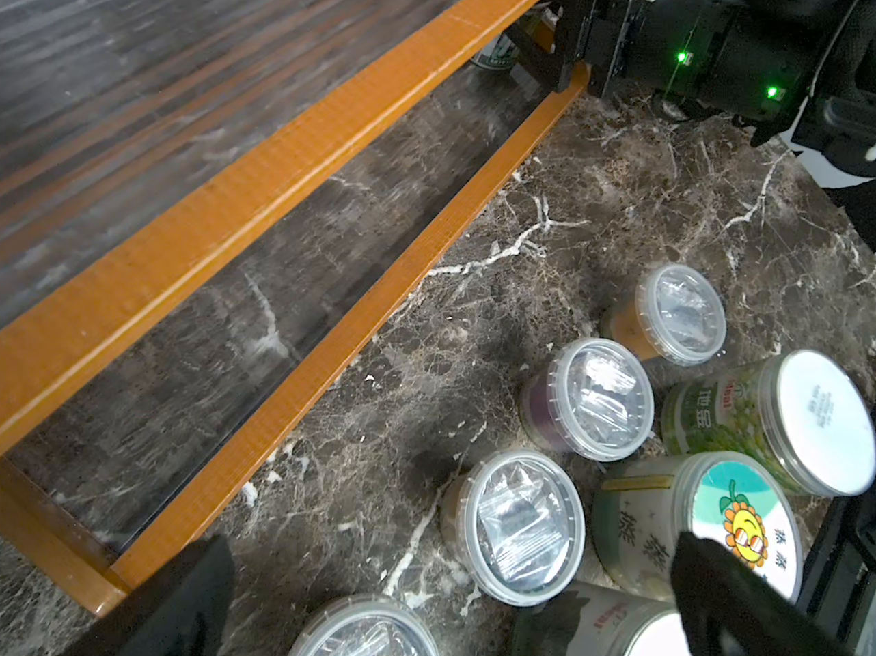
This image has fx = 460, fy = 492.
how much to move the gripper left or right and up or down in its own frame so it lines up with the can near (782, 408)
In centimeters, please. The sideways and vertical offset from the gripper's axis to the can near (782, 408) is 20.0 centimeters right and 9.5 centimeters down.
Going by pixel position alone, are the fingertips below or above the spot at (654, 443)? The fingertips appear below the spot at (654, 443) in the picture.
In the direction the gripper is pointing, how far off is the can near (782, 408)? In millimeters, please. That'd be 159 millimeters.
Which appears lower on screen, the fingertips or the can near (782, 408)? The fingertips are lower in the photo.
